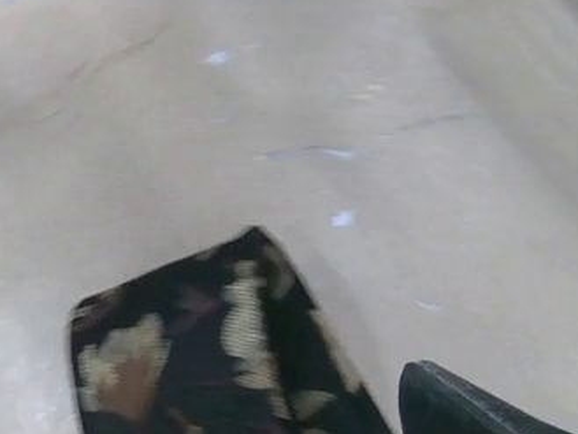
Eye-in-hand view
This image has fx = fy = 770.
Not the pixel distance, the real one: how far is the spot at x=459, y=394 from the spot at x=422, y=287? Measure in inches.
approximately 4.5in
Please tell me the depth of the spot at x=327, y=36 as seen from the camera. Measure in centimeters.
approximately 26.4cm
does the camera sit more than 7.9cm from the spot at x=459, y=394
yep
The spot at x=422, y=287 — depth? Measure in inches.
approximately 9.3in
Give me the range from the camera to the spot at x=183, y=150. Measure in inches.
approximately 10.1in
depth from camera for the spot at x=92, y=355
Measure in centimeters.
approximately 18.6cm
